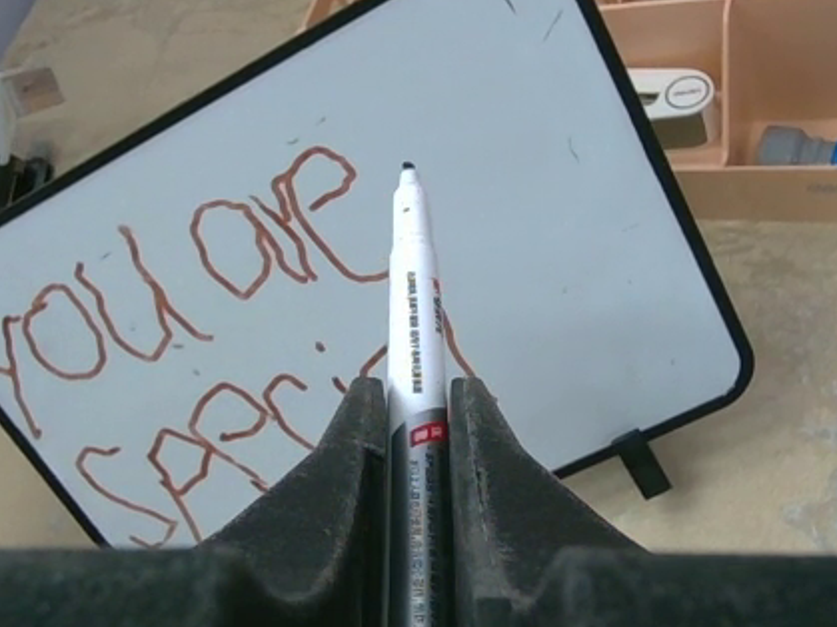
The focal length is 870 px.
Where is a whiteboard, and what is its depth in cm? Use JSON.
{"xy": [152, 312], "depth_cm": 35.4}
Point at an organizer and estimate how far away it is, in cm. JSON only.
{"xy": [812, 38], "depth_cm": 39.1}
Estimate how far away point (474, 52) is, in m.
0.312
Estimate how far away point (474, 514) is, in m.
0.088
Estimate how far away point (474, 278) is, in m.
0.343
